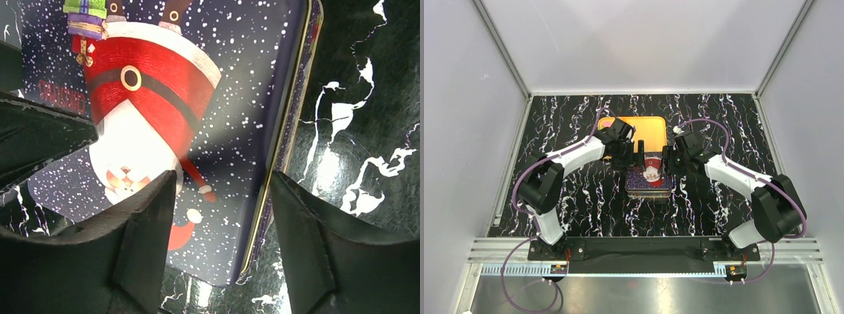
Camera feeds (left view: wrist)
sensor-to-lid at pixel column 230, row 49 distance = 4.8 inches.
